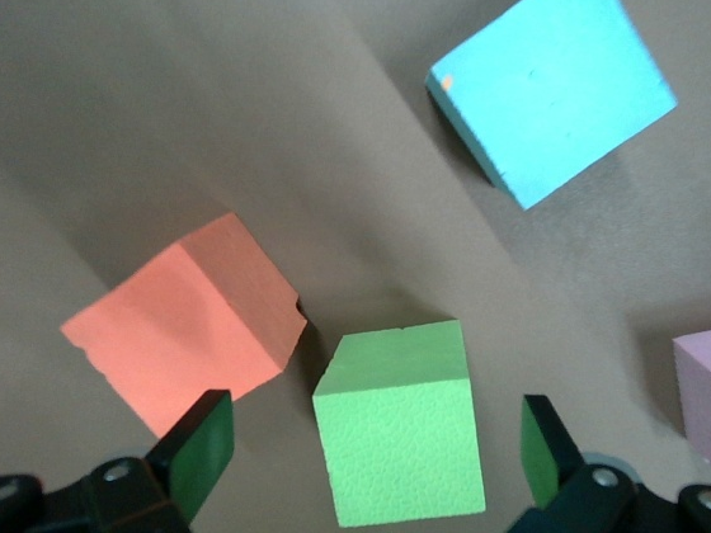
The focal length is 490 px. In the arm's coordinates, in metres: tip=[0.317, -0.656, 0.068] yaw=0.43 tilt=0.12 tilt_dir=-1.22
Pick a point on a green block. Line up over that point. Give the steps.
Green block: at (399, 437)
Going straight down, the gripper lands at: (380, 397)
Gap right in the image: about 0.006 m
Gap up in the image: about -0.015 m
Image right, in the arm's axes = (cos(yaw), sin(yaw)) = (cos(0.43), sin(0.43)) = (0.909, 0.417)
Image up, in the arm's axes = (-sin(yaw), cos(yaw)) = (-0.417, 0.909)
Move = gap right * image right + gap up * image up = 0.006 * (0.909, 0.417) + (-0.015) * (-0.417, 0.909) = (0.012, -0.011) m
Goal = tip + move = (0.317, -0.656) + (0.012, -0.011) = (0.329, -0.667) m
Distance to move = sqrt(0.012^2 + (-0.011)^2) = 0.016 m
Lined up before the move (within 0.02 m)? 0.016 < 0.02, so yes
